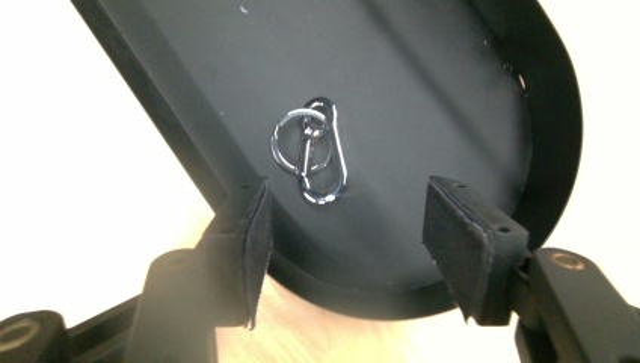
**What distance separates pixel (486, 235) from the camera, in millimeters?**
70

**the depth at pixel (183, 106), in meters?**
0.159

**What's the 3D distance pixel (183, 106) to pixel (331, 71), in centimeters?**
7.4

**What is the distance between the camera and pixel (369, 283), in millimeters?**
158

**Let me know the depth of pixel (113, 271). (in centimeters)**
15.8

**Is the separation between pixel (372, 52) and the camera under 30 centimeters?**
yes

